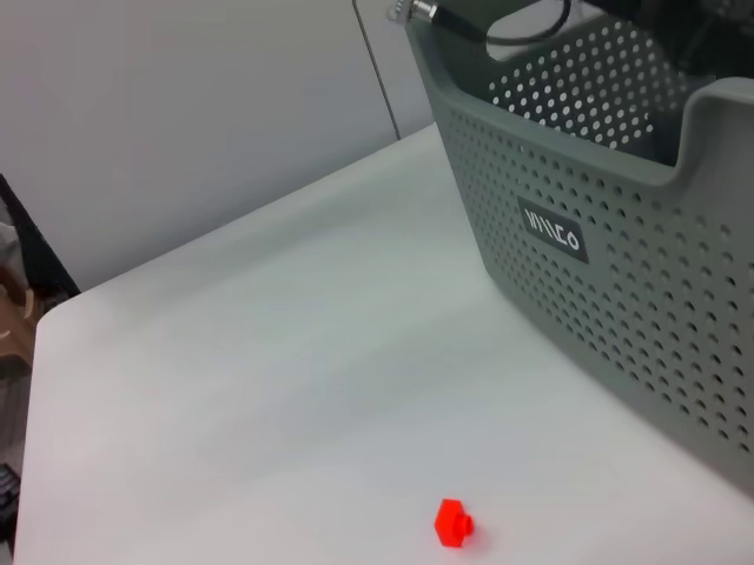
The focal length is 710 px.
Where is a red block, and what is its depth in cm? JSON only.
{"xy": [454, 522], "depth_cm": 32.9}
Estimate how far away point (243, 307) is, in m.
0.597
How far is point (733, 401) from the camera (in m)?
0.273
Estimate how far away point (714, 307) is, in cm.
25.3
